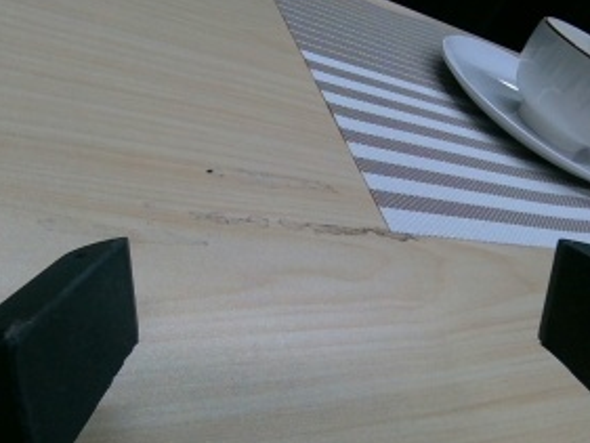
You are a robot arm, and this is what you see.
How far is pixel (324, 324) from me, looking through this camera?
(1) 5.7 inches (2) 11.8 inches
1
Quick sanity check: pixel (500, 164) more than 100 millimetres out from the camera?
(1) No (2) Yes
2
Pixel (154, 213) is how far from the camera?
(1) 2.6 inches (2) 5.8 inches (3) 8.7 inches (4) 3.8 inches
2
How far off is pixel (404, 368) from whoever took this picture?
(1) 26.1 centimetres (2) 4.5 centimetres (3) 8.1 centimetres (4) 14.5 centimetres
4
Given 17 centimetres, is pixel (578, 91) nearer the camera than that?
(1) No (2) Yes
1
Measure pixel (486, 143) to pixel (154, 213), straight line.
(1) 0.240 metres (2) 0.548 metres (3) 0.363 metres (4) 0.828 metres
1
